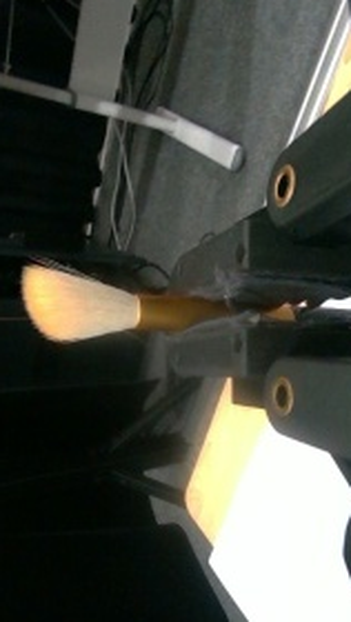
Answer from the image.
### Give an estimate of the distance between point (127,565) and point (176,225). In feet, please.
Roughly 3.6 ft.

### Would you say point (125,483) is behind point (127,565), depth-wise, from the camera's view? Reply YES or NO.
YES.

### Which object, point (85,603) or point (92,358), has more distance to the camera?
Point (92,358).

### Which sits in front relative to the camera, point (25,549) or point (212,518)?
Point (212,518).

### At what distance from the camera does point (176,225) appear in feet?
Roughly 5.7 ft.

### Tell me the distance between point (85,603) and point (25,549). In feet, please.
Roughly 0.7 ft.

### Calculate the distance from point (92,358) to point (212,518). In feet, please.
Roughly 3.1 ft.

